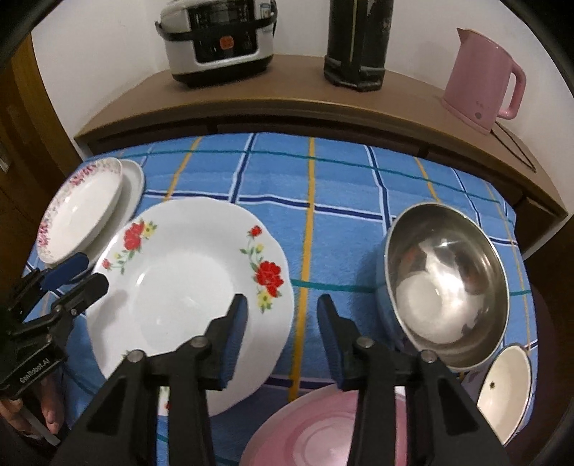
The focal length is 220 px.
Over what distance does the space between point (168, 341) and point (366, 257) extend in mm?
184

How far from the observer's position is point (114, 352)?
0.123m

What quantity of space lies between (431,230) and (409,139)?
0.704ft

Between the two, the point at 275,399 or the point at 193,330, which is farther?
the point at 193,330

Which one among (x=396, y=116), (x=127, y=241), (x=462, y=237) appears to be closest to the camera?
(x=462, y=237)

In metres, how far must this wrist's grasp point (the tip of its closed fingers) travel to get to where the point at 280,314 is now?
0.011

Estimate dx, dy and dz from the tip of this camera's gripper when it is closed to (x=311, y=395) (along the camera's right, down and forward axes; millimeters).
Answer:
(15, 40, -37)

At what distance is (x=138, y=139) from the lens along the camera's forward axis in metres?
0.320

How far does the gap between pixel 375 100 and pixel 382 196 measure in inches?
7.49

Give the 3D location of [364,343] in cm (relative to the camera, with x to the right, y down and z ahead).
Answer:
(3.3, 3.8, 7.4)

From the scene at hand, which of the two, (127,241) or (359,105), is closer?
(127,241)

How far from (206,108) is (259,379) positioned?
1.136ft

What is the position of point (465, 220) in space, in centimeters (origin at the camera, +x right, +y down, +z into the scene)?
(15.7, -2.1, 13.6)

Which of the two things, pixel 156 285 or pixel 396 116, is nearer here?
pixel 156 285

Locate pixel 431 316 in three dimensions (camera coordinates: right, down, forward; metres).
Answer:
(0.127, 0.060, 0.146)

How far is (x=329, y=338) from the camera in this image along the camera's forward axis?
0.300 ft

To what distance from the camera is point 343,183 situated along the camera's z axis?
226 millimetres

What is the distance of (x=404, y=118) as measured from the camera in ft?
0.806

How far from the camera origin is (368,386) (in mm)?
54

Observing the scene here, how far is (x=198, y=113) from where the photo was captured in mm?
281

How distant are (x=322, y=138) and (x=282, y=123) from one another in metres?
0.066

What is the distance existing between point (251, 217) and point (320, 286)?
0.260 feet

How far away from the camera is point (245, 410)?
0.124 m

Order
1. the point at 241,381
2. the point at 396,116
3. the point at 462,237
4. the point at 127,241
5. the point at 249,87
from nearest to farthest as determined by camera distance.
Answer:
1. the point at 241,381
2. the point at 462,237
3. the point at 127,241
4. the point at 396,116
5. the point at 249,87

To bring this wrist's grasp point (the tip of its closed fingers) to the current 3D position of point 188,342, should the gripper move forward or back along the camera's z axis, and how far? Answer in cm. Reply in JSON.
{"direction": "back", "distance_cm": 5.6}

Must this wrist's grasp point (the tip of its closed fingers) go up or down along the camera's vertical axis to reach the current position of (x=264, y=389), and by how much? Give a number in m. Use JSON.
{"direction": "down", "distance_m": 0.068}

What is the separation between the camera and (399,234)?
0.140 meters
